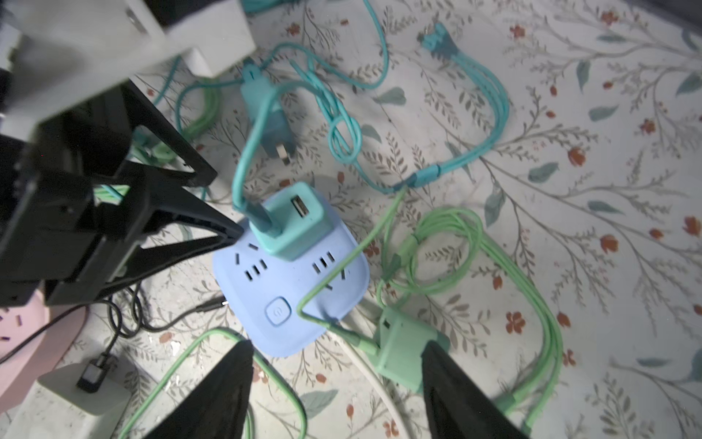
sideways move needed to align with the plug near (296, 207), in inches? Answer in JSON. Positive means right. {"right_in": -0.9}
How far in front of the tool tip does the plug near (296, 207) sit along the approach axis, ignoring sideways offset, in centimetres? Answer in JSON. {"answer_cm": 6.4}
